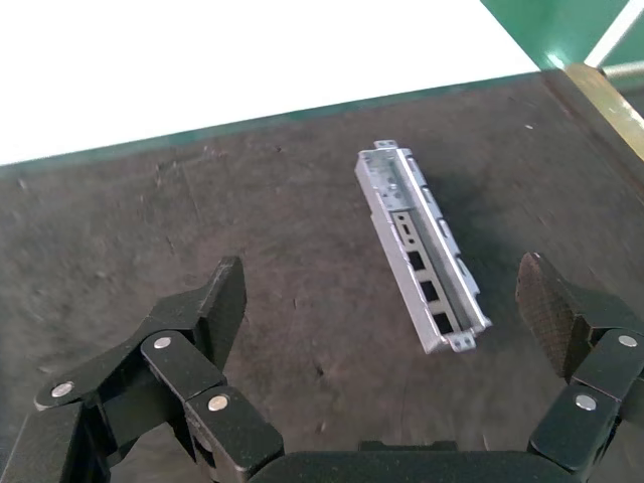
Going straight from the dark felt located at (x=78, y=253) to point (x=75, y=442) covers 178 millimeters.
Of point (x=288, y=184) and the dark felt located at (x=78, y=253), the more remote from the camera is point (x=288, y=184).
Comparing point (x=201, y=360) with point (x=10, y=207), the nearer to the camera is point (x=201, y=360).
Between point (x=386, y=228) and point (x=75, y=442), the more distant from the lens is point (x=386, y=228).
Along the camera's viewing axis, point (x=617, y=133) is 348 millimeters out.
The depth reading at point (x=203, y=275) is 241 millimeters.
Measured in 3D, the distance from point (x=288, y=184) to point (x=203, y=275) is 79 millimeters.
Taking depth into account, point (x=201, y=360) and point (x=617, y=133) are 387 millimeters apart.
